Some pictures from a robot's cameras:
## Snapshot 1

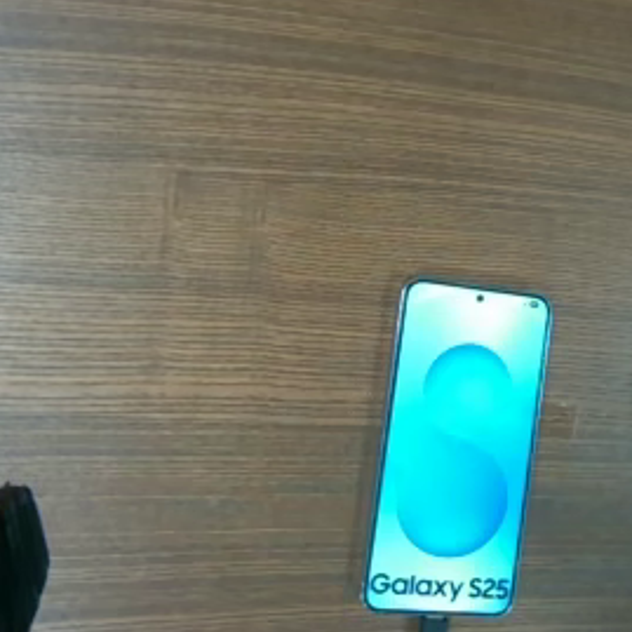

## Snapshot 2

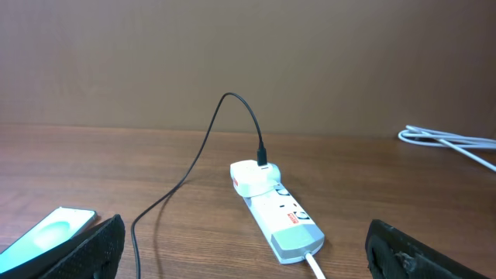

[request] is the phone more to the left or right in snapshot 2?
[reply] Left.
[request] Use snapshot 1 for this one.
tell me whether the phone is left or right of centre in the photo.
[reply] Right.
